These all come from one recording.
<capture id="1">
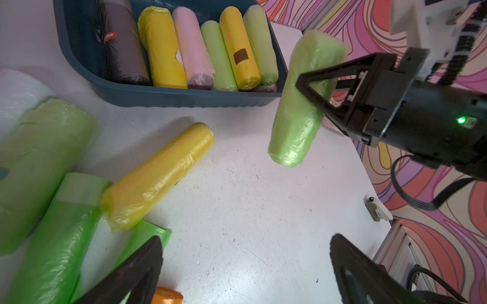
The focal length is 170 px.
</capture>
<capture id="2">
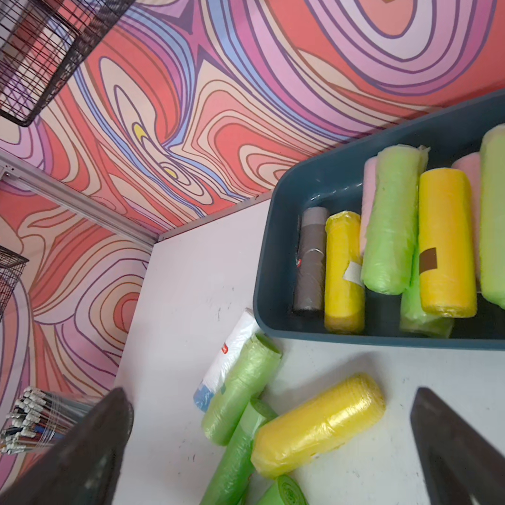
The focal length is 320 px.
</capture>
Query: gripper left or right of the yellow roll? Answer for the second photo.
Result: Left
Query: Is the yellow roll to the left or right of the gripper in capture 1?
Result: Left
